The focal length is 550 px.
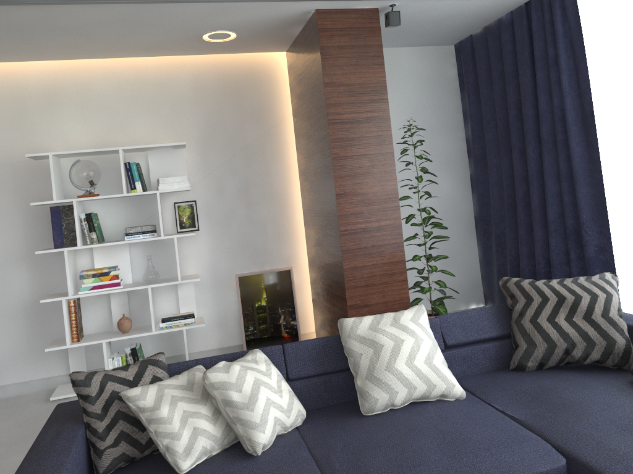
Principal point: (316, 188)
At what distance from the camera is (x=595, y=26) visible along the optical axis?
3.53 meters

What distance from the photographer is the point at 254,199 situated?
185 inches

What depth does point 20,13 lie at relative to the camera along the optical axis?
10.6 feet

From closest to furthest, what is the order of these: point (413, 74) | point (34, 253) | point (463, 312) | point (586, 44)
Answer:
point (463, 312)
point (586, 44)
point (34, 253)
point (413, 74)

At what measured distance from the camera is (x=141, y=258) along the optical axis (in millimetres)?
4465

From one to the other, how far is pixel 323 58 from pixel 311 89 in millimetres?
347

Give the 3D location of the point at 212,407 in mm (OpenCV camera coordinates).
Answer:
(-425, 894, 2229)

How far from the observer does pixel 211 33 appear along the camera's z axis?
13.1 feet

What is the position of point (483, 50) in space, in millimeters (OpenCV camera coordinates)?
(1424, -1182, 4667)

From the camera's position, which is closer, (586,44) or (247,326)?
(586,44)

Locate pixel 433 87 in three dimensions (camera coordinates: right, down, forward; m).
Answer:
(1.07, -0.93, 5.03)

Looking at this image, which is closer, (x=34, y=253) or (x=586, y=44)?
(x=586, y=44)

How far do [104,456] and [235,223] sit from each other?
268 centimetres

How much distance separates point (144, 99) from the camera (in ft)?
14.8

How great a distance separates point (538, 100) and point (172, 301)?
129 inches

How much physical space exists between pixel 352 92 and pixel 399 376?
199 centimetres

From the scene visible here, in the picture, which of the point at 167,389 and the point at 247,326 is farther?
the point at 247,326

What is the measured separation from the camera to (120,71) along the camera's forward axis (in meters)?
4.47

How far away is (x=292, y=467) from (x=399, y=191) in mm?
3176

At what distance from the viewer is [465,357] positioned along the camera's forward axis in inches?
109

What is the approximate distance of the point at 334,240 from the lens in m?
3.81

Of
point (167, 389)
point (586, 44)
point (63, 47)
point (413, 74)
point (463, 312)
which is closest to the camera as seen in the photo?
point (167, 389)

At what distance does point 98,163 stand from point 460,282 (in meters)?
3.33
